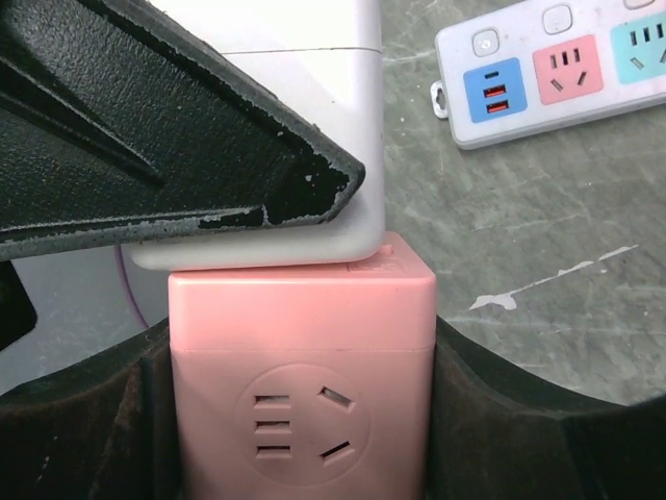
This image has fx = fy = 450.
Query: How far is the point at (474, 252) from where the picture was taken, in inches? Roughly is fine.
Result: 13 inches
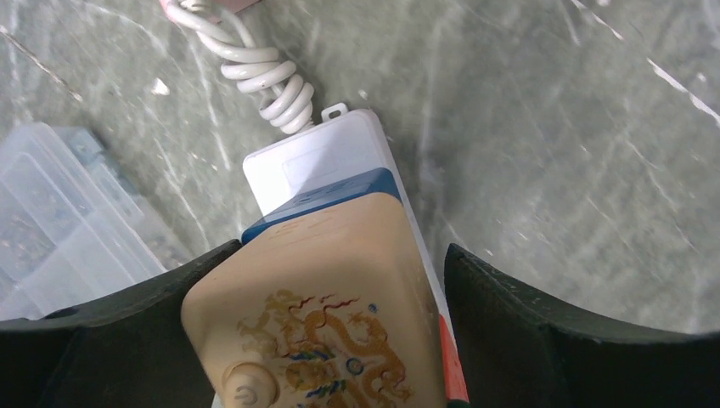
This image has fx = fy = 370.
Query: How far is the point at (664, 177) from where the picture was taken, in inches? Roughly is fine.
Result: 7 inches
